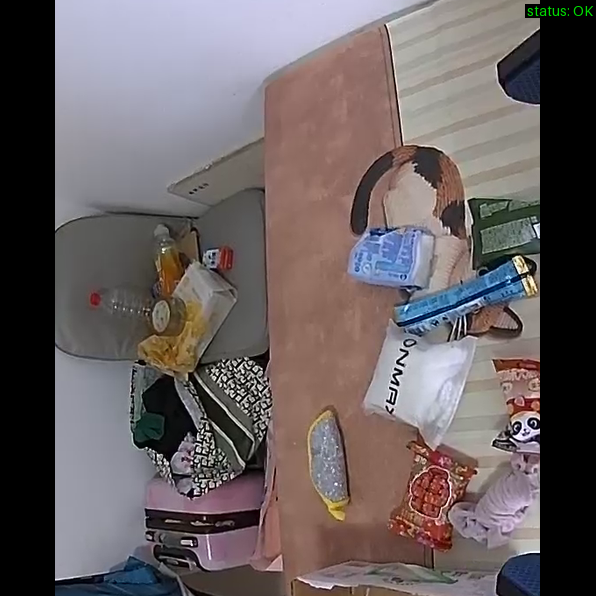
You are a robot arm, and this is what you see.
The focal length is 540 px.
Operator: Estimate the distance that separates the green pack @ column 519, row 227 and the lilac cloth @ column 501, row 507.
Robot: 288 millimetres
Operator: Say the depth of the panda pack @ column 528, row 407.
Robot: 482 millimetres
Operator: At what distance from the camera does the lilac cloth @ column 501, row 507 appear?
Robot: 480 millimetres
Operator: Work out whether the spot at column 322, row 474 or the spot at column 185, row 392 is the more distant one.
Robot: the spot at column 185, row 392
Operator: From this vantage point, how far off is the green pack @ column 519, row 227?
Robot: 522 millimetres
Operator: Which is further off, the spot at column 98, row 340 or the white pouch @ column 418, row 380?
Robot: the spot at column 98, row 340
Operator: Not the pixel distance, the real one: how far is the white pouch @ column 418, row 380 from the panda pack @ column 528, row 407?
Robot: 123 millimetres
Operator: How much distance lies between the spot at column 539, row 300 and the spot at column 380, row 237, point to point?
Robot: 206 millimetres
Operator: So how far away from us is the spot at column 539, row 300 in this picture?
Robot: 530 millimetres
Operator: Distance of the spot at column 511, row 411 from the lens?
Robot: 490 millimetres
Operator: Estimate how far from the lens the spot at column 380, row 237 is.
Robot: 645 millimetres
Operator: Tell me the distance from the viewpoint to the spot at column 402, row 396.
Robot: 568 millimetres
